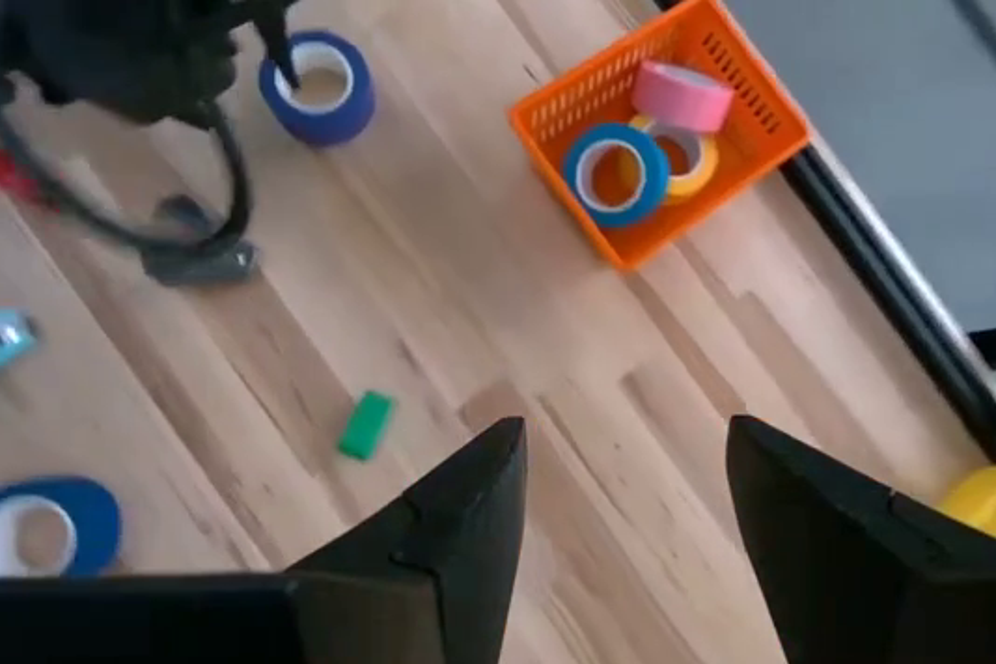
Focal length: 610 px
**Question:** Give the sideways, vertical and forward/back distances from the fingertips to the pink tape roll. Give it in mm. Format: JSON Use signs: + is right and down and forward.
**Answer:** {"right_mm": 50, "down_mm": -64, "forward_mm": 290}

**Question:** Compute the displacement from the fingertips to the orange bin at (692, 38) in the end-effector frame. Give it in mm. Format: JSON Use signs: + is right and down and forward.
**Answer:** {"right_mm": 62, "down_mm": -100, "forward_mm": 334}

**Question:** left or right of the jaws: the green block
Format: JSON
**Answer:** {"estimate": "left"}

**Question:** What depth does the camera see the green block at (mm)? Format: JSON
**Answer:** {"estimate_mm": 343}

